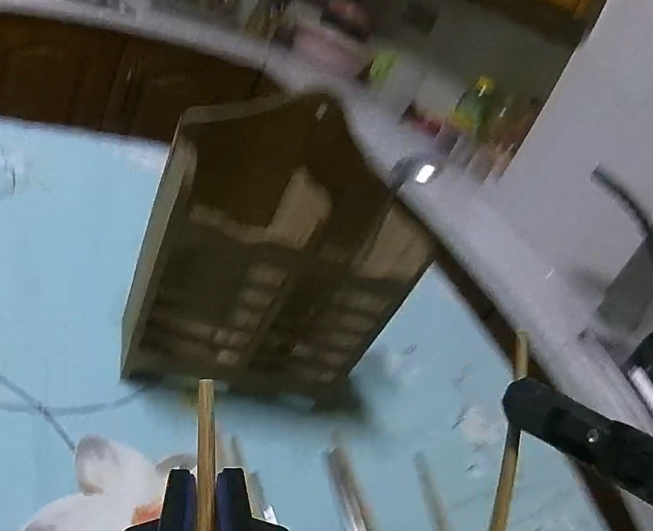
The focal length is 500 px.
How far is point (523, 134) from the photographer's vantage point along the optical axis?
116.3cm

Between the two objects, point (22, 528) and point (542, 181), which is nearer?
point (22, 528)

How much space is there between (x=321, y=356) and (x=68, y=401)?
0.503ft

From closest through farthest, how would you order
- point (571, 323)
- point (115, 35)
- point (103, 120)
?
point (571, 323) → point (115, 35) → point (103, 120)

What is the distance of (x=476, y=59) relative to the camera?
1.40m

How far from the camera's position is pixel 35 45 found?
3.161 feet

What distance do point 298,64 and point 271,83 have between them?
10.31 inches

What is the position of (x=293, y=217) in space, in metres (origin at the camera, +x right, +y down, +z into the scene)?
(-0.017, -0.026, 0.276)

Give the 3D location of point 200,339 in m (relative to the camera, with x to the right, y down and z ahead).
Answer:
(-0.070, 0.041, 0.272)

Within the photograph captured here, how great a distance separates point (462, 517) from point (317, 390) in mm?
144

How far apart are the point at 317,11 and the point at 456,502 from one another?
175.3cm

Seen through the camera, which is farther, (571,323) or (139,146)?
(571,323)

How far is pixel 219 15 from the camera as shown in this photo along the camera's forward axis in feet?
4.88

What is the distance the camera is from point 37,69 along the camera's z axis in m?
1.00

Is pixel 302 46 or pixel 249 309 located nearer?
pixel 249 309

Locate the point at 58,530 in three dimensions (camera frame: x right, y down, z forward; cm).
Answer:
(-11.6, 11.7, 17.7)

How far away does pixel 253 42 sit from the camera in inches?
57.40

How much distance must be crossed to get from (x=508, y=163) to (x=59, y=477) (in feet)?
3.48

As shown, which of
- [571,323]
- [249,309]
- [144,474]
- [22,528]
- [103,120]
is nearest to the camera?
[22,528]

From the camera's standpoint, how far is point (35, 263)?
1.015 feet

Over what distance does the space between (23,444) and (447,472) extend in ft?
0.96

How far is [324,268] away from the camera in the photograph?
0.867ft

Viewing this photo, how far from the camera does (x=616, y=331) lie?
885 mm
